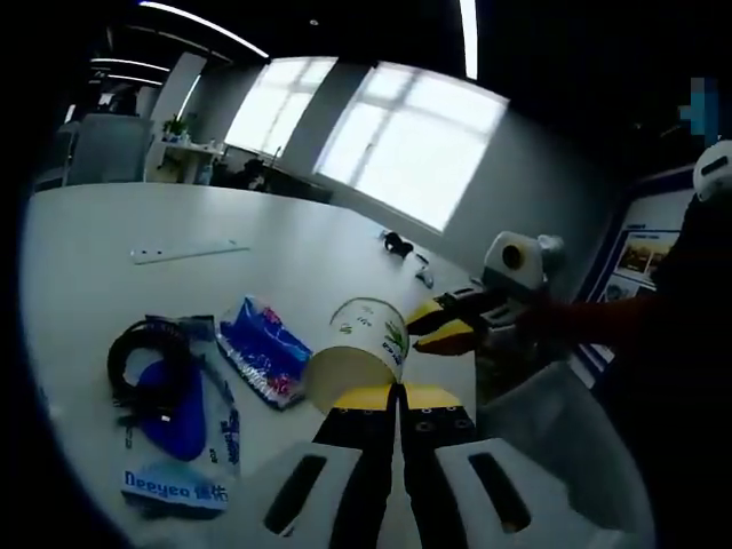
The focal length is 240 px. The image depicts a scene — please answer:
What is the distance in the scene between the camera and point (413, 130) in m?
2.267

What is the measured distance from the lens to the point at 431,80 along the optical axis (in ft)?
6.766

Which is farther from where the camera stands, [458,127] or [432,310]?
[458,127]

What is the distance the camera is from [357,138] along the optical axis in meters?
2.443

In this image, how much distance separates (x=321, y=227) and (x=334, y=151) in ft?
6.816

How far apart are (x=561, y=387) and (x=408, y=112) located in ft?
9.321

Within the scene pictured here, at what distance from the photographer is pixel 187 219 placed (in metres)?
0.439

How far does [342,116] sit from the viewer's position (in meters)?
2.385

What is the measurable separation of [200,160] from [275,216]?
3.023 m

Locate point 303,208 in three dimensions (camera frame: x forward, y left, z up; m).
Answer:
(1.162, 0.444, 0.377)

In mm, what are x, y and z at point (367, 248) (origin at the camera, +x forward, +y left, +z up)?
(1001, 90, 136)

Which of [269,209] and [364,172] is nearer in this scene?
[269,209]

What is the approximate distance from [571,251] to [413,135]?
6.841ft

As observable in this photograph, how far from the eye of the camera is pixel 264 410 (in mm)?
195

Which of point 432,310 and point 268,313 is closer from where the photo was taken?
point 432,310

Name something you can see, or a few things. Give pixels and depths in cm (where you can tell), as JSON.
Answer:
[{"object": "poster board", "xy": [629, 257]}, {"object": "broad multi-pane window", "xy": [406, 143]}, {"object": "paper cup", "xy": [355, 349], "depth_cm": 11.1}, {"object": "large white meeting table", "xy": [172, 275]}, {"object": "cable pouch", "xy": [172, 400]}, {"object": "blue packet", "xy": [263, 349], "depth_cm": 24.6}]

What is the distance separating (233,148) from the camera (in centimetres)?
208.3

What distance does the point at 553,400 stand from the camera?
10.03 inches
